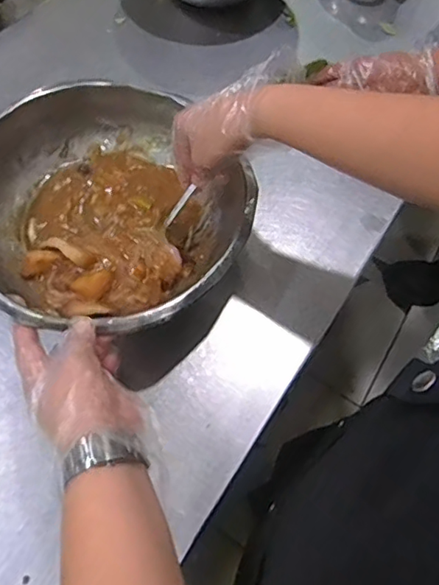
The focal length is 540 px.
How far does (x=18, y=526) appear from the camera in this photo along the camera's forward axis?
19.87 inches

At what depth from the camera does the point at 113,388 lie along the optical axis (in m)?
0.417

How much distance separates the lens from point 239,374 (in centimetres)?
55.5

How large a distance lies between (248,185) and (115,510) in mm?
320

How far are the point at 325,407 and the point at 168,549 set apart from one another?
1142mm

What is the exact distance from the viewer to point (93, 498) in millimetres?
371

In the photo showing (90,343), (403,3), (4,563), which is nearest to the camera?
(90,343)

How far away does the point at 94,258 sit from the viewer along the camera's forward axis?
556 millimetres

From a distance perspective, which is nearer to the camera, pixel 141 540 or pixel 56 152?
pixel 141 540

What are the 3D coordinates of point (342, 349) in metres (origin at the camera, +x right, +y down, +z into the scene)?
(0.332, 0.144, 1.515)

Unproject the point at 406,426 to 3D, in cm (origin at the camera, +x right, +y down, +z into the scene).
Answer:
(9.5, 6.5, 29.0)

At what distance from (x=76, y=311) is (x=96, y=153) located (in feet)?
0.695

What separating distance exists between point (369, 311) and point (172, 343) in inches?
44.40

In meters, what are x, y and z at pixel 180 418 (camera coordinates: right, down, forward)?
(-0.036, 0.112, 0.540)

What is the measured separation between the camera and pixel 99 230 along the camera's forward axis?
602 mm

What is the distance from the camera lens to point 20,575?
49.2 cm

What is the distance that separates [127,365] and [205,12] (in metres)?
0.541

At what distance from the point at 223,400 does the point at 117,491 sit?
0.187 metres

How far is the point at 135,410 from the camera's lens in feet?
1.390

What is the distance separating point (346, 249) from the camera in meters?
0.610

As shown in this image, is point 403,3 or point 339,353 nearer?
point 403,3

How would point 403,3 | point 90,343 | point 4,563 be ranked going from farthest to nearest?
1. point 403,3
2. point 4,563
3. point 90,343

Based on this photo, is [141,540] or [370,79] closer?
[141,540]
